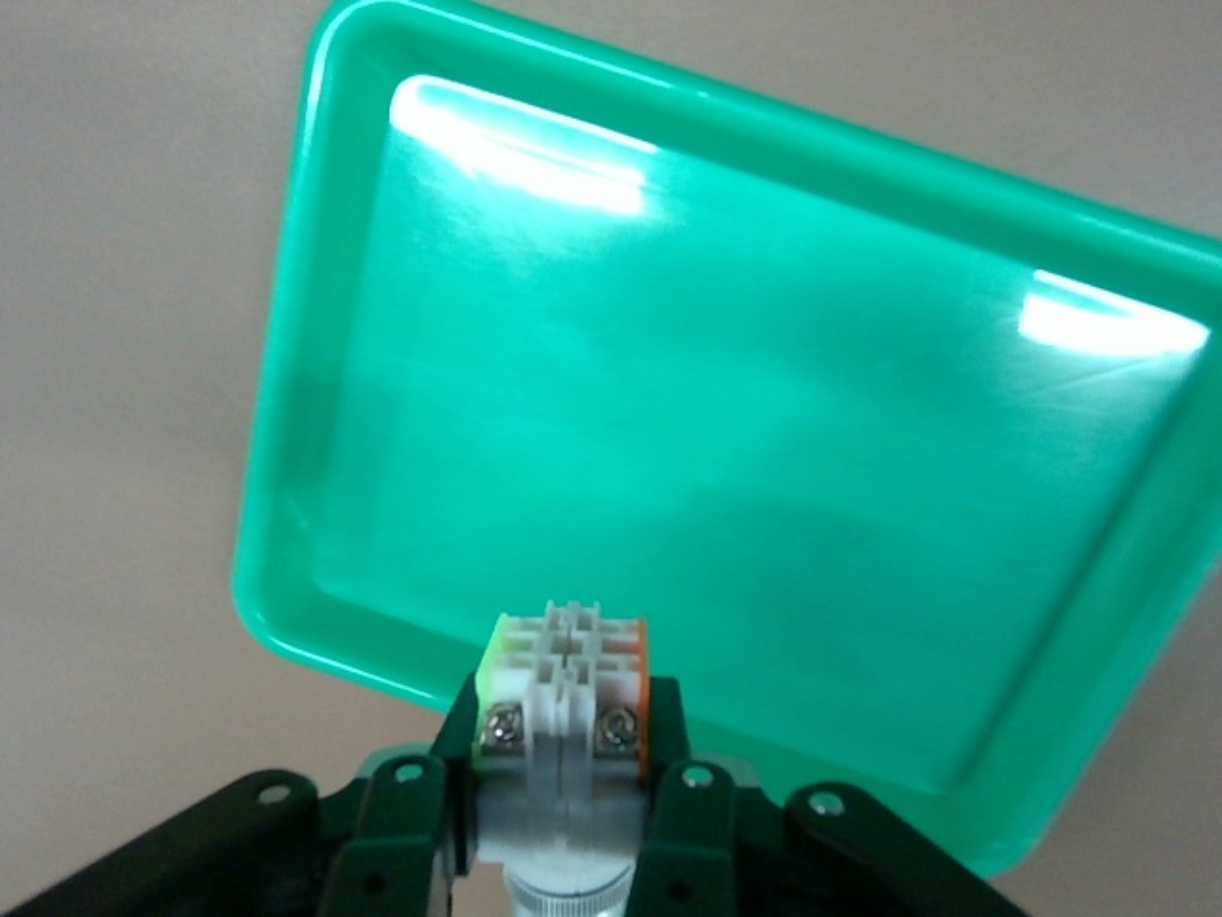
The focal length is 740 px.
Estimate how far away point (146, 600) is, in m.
0.33
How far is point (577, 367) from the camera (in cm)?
27.6
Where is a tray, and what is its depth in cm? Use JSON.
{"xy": [766, 440], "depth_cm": 27.7}
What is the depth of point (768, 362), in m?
0.27
